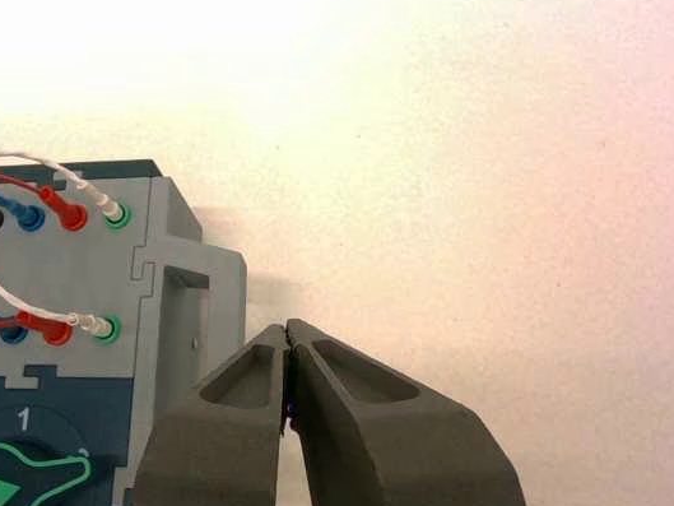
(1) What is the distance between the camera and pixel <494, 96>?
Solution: 38 centimeters
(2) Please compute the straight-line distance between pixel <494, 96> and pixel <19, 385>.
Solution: 33 centimeters
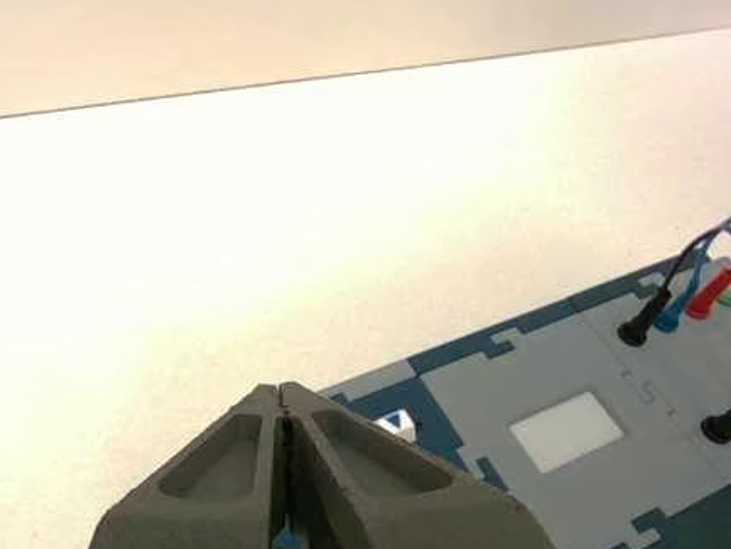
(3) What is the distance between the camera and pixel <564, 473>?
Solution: 33 centimeters
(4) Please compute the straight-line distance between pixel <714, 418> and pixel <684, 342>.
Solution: 4 centimeters
